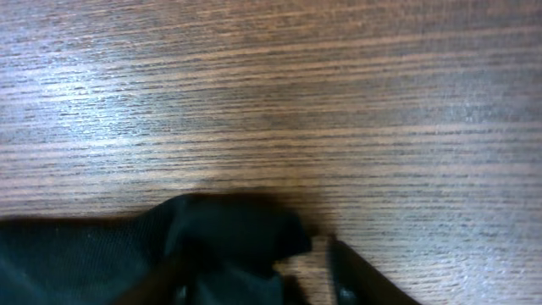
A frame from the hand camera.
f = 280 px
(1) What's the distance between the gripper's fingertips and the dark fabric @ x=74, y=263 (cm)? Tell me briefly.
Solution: From the end effector fingertips to the dark fabric @ x=74, y=263 it is 7.3 centimetres.
